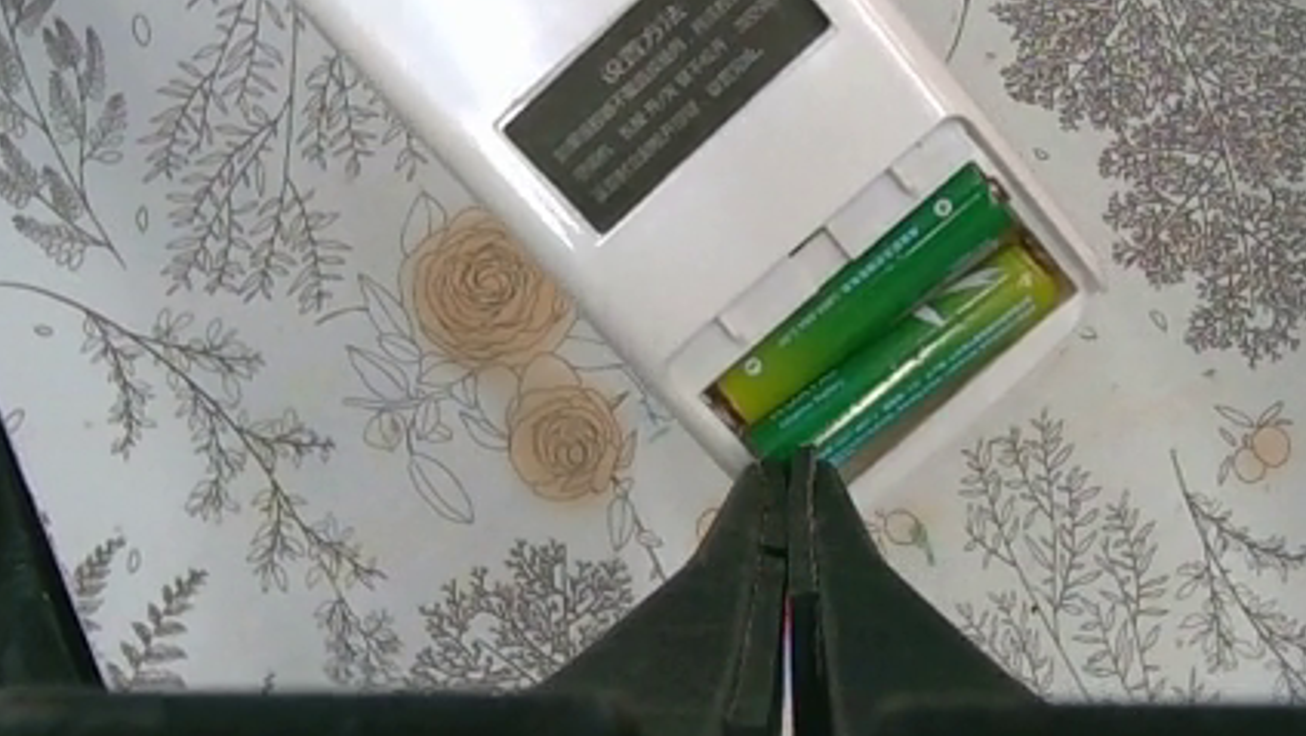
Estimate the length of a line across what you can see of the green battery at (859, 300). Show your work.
Real span ≈ 4.0 cm
Edges: (731, 404), (995, 192)
Span in pixels = √((995 - 731)² + (404 - 192)²) = 339 px
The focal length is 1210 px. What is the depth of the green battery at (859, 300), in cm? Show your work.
Depth = focal length × real span / span in pixels = 1210 × 4.0 / 339 = 14.3 cm
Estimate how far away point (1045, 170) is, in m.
0.302
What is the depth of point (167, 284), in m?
0.282
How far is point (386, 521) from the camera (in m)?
0.278
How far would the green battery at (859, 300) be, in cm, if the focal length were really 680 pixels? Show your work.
Depth = focal length × real span / span in pixels = 680 × 4.0 / 339 = 8.0 cm
